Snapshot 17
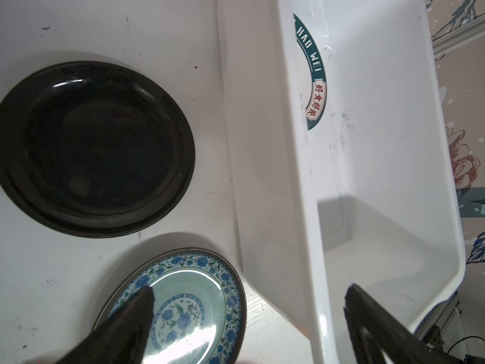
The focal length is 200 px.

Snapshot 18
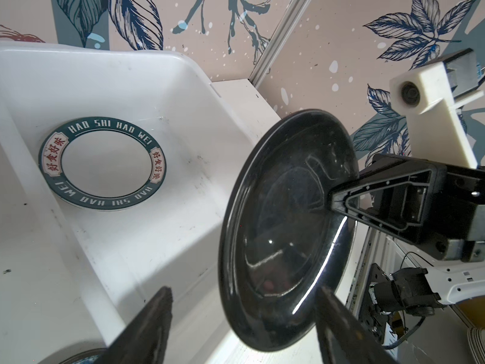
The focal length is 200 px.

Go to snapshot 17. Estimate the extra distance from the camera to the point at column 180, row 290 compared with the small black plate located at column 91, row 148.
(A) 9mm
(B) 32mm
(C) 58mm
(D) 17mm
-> (B) 32mm
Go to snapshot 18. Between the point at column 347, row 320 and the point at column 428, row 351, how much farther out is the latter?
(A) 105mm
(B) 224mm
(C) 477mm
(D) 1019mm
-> (C) 477mm
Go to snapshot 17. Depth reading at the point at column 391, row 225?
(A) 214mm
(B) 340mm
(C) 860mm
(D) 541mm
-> (B) 340mm
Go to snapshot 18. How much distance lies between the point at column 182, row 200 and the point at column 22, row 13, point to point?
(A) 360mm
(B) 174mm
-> (A) 360mm
